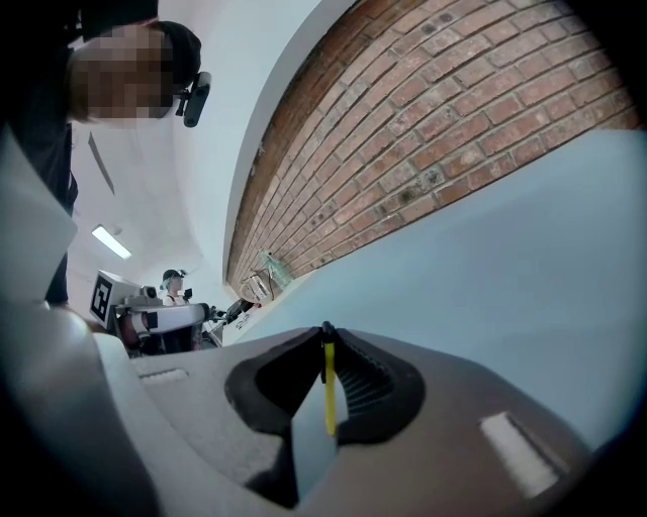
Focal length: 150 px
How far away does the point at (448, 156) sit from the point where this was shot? I'd estimate 29.4cm.
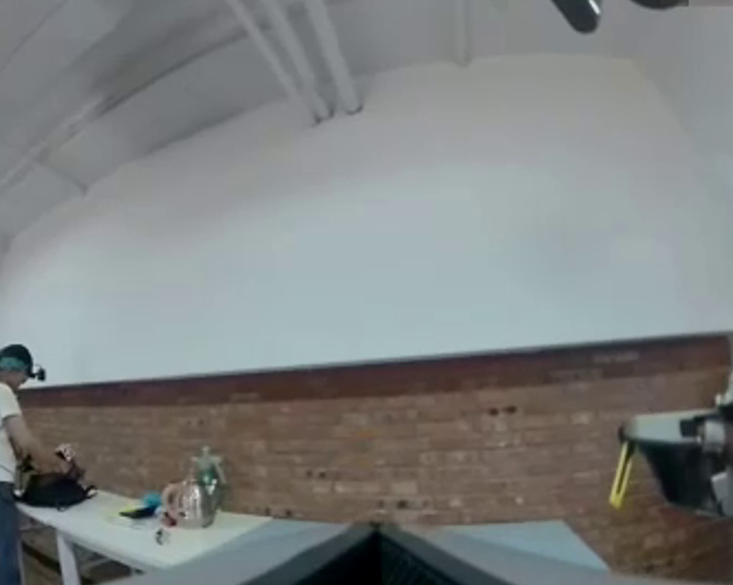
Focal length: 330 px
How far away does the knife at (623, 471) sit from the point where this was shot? I'd estimate 30.0cm.
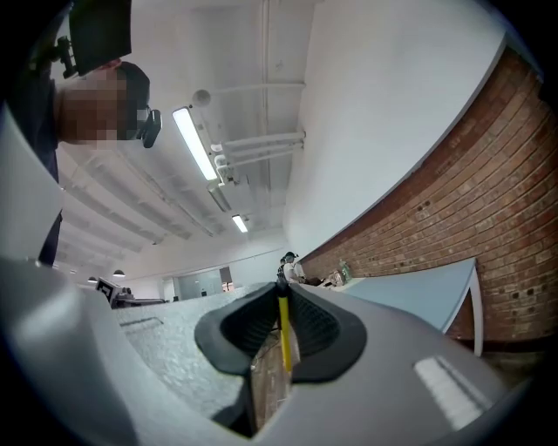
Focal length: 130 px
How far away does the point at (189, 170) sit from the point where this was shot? I'd estimate 216.0cm.
